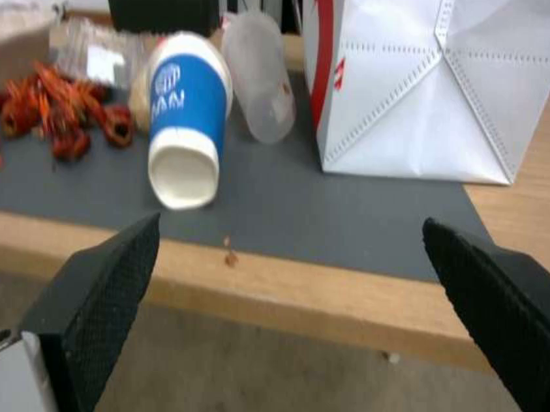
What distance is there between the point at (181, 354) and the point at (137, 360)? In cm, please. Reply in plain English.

Going straight from the point at (181, 354) to the point at (137, 360) covers 13.8 cm.

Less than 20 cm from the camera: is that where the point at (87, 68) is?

no

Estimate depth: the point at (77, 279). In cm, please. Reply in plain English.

Relative to the camera, the point at (77, 279) sits at a depth of 7.9 cm.

